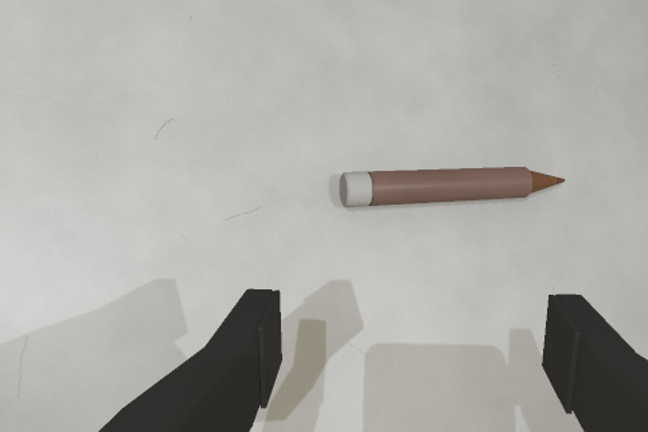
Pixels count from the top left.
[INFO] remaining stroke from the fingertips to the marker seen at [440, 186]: 10.7 centimeters.
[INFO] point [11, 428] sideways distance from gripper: Left 14.0 centimeters.
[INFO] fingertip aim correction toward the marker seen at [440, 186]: Right 1.8 centimeters; up 1.4 centimeters.
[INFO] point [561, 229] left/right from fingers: Right 8.6 centimeters.
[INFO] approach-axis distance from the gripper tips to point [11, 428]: 2.6 centimeters.
